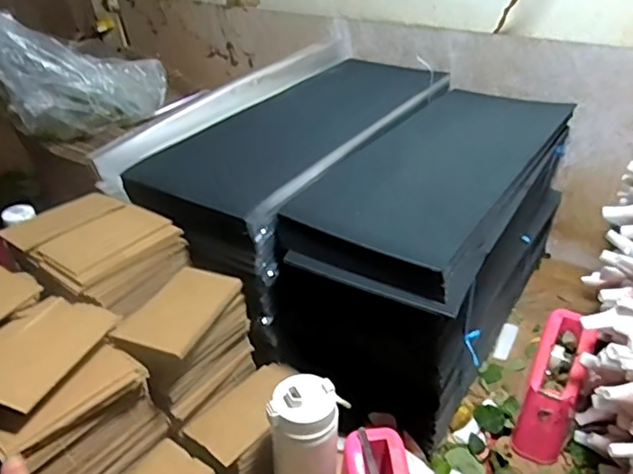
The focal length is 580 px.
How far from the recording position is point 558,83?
3.203 ft

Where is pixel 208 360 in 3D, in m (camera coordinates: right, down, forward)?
(-0.126, 0.144, 0.683)

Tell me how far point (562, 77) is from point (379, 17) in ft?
1.19

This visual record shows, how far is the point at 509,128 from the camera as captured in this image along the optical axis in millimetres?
878

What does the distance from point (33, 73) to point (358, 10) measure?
23.74 inches

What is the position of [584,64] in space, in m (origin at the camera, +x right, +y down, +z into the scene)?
(0.431, -0.277, 0.939)

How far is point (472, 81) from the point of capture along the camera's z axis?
105.3 centimetres

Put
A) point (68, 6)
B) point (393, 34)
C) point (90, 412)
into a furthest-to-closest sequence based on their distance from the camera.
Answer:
point (68, 6) > point (393, 34) > point (90, 412)

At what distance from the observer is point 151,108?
39.08 inches

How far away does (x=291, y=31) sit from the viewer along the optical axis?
1222mm

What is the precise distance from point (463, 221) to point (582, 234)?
1.668ft

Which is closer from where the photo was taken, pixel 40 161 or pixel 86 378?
pixel 86 378

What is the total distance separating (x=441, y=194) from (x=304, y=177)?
0.18 meters

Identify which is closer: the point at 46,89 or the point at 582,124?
the point at 46,89

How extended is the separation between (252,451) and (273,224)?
260 mm

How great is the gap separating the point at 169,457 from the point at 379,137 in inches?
19.78

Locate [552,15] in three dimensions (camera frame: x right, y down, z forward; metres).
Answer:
(0.388, -0.365, 0.963)

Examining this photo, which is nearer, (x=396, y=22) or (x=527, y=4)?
(x=527, y=4)

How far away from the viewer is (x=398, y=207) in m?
0.69

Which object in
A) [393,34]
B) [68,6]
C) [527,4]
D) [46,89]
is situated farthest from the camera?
[68,6]

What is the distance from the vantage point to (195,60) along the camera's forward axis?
54.22 inches

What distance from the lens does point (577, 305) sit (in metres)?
1.00

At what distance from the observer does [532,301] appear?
102.9 centimetres
